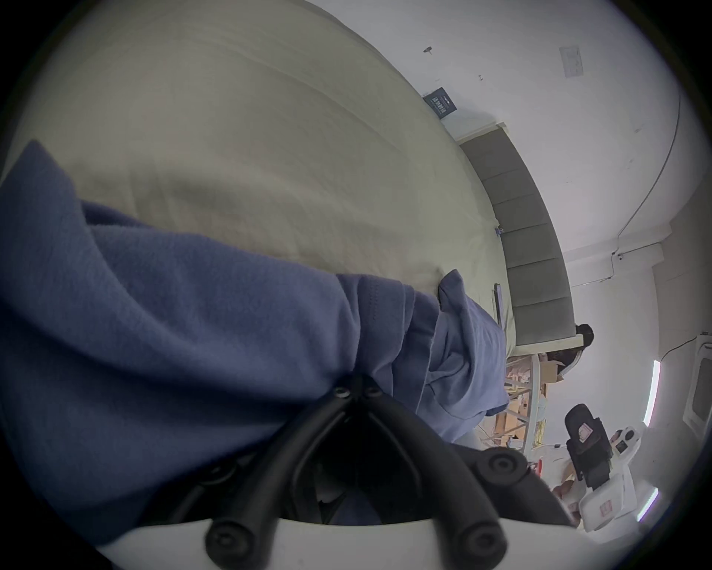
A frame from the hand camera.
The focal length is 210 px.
From where the picture was taken, the surface at (513, 243) is about 29.2 inches away.
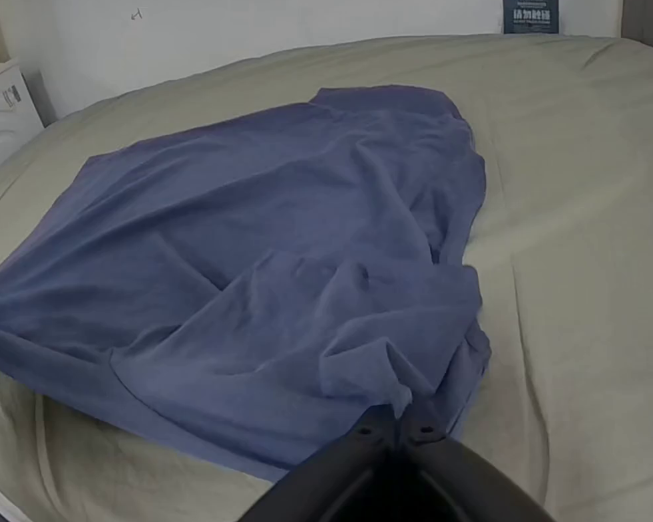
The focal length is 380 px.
From where the picture was taken, the surface at (305, 280) is about 10.5 inches away.
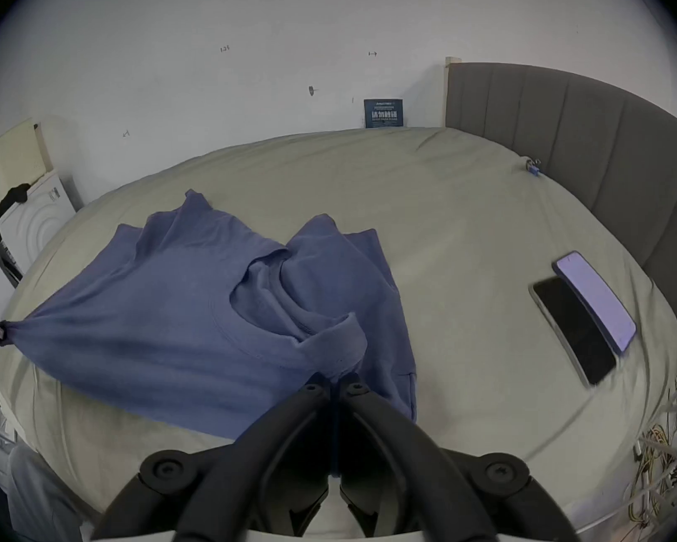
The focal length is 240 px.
From where the picture was taken, the surface at (528, 408) is about 5.3 inches away.
